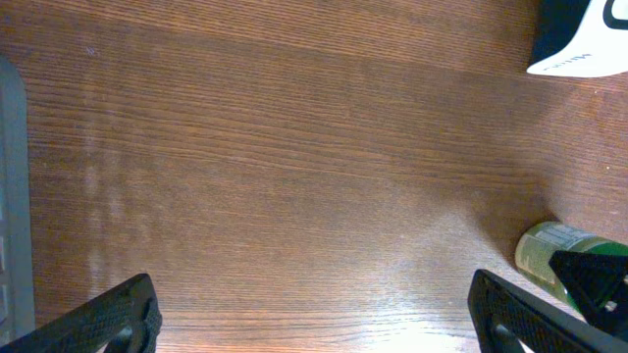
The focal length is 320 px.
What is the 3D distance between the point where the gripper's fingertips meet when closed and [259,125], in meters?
0.204

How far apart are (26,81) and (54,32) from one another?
4.6 centimetres

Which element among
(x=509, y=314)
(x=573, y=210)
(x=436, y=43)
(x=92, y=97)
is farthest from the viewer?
(x=573, y=210)

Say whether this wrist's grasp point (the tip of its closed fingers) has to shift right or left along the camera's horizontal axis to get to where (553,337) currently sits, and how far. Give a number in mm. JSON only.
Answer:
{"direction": "right", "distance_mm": 49}

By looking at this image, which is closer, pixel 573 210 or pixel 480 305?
pixel 480 305

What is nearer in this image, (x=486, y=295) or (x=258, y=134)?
(x=486, y=295)

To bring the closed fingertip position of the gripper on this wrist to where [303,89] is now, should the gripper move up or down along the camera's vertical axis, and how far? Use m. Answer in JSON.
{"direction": "up", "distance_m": 0.110}

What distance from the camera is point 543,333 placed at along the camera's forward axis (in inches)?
2.60

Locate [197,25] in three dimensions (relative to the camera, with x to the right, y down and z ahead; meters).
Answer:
(-0.097, -0.124, 0.259)

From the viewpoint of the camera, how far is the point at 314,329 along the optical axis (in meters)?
0.314

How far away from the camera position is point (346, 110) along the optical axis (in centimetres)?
28.4

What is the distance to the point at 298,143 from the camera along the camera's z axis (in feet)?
0.930

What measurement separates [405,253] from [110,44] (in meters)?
0.318

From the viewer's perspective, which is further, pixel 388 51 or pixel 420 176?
pixel 420 176

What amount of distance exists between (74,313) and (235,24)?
0.250m

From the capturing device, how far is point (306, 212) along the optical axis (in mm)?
294

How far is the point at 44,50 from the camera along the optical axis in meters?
0.250

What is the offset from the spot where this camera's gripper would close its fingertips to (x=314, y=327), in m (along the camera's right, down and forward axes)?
(0.000, 0.114, 0.218)

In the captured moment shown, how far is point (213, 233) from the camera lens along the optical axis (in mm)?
288

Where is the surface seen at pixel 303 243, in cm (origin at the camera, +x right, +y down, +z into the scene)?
(-1.1, 6.2, 29.9)

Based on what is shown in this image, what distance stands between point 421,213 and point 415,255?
43mm

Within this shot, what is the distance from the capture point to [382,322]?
32.1 cm

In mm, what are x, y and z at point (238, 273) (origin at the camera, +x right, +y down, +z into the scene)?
(-71, 89, 296)

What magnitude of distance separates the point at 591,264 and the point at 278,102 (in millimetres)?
277

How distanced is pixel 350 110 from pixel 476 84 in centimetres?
12.1

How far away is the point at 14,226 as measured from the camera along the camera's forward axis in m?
0.246

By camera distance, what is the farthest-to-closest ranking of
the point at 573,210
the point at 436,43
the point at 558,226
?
the point at 573,210 > the point at 558,226 > the point at 436,43
